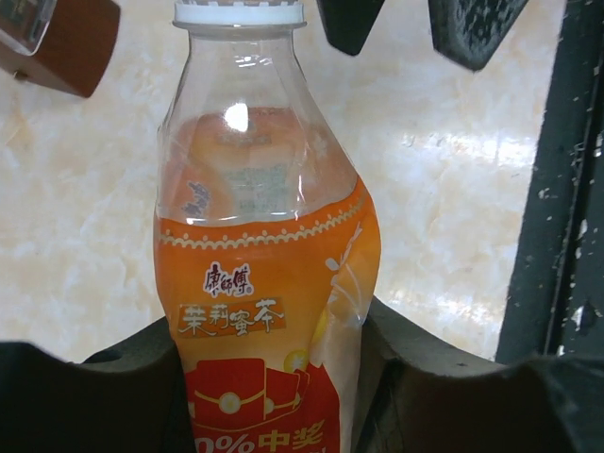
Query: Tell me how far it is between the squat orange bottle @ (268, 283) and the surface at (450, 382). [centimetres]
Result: 4 cm
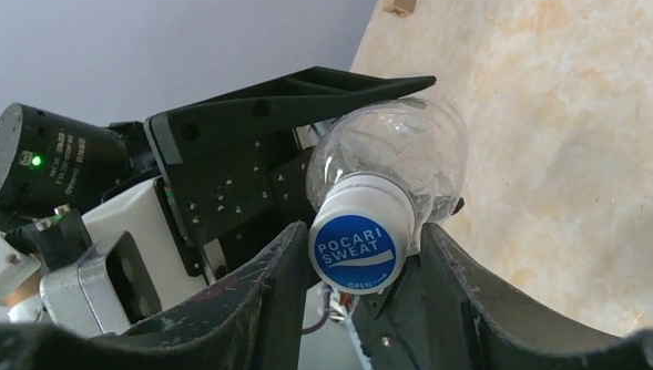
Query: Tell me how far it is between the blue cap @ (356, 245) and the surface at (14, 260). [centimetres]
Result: 13 cm
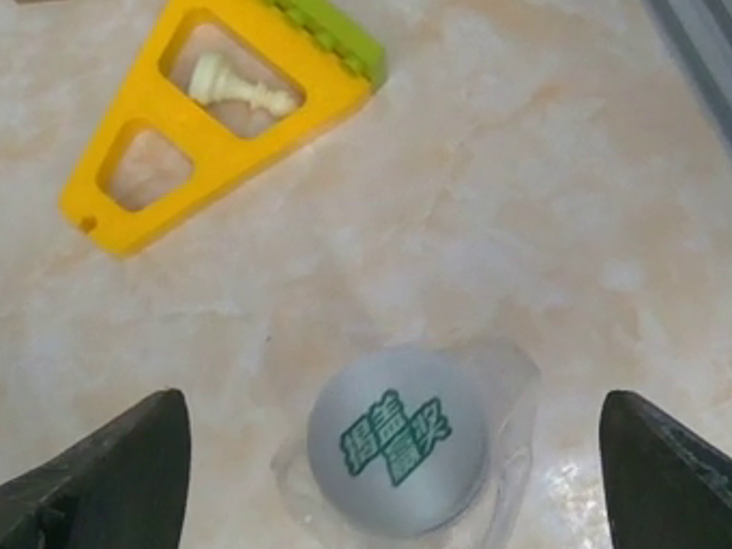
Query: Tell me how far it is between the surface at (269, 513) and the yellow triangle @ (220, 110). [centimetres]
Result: 17 cm
